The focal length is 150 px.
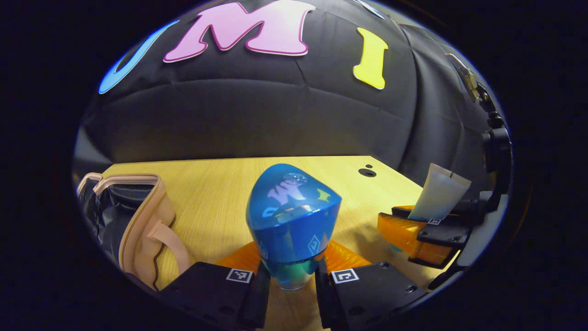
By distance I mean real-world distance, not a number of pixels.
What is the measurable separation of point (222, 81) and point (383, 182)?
1.637 ft

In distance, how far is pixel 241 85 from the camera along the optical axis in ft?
0.90

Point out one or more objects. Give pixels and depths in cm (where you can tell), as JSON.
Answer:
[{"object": "pale tube", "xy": [439, 193]}, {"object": "bottle", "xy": [292, 225], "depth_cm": 5.6}, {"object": "suitcase", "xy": [137, 216]}, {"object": "bench", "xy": [216, 193], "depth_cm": 26.0}]

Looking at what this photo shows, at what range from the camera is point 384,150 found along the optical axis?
1.744 ft

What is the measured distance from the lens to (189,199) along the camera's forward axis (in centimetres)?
22.7

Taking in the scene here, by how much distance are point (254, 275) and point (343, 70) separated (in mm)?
481

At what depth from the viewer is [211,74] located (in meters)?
0.23

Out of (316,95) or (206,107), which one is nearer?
(206,107)

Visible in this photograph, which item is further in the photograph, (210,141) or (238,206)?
(210,141)

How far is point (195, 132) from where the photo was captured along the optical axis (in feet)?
1.03

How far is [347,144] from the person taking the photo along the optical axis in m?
0.47

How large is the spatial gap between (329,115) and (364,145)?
0.21m

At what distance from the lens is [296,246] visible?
6.0 centimetres

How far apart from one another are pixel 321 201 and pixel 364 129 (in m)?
0.48

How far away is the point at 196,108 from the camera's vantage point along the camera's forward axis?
274mm

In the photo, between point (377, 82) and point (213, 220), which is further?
point (377, 82)

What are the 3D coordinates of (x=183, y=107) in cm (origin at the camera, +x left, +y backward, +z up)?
(26.8, -25.5, 17.2)

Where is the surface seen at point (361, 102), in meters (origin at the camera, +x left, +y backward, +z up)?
(-0.213, -0.379, 0.235)
